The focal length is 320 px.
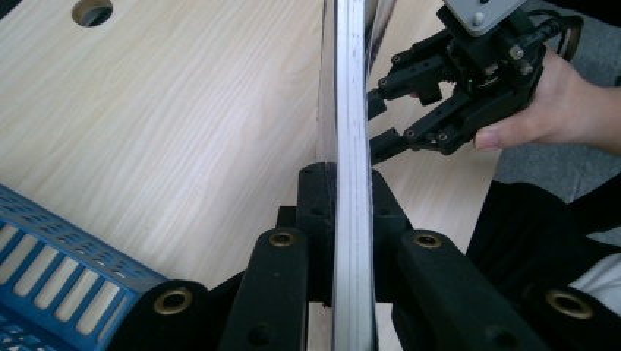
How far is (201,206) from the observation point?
0.324 meters

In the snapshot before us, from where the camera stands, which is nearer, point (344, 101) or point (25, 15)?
point (344, 101)

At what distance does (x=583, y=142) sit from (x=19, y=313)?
0.507 meters

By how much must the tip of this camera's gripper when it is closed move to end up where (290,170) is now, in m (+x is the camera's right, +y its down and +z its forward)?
(-0.031, -0.013, 0.226)

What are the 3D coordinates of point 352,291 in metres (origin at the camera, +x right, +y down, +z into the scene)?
(0.009, 0.024, 0.065)

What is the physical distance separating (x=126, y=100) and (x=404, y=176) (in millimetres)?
322

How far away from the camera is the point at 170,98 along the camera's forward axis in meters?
0.361

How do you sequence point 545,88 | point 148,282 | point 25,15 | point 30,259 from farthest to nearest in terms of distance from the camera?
1. point 25,15
2. point 30,259
3. point 148,282
4. point 545,88

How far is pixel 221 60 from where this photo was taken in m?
0.378

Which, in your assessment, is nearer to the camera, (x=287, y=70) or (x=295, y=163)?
(x=295, y=163)

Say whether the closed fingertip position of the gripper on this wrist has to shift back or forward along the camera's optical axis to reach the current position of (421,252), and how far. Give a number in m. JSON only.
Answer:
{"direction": "back", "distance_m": 0.044}

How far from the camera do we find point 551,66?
0.220m

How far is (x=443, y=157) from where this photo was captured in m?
0.349

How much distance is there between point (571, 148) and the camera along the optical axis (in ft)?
3.733

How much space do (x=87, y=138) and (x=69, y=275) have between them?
143mm

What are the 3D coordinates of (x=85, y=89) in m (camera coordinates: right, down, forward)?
(-0.257, -0.098, 0.361)

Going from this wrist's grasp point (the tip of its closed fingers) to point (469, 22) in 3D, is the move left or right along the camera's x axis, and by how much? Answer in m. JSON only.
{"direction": "right", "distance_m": 0.078}

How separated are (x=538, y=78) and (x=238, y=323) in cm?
23.7

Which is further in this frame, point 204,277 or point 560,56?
point 204,277

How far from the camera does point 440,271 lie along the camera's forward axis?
63 millimetres

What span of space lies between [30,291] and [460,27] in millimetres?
416

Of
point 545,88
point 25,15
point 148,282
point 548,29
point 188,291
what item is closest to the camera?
point 188,291

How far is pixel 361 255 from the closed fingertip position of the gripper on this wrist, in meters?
0.047

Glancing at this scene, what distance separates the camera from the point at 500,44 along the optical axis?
0.182 meters

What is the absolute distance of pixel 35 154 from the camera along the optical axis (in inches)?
13.21

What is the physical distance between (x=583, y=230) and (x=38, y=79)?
0.785 metres

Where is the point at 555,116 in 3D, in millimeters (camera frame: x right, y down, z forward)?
(174, -42, 224)
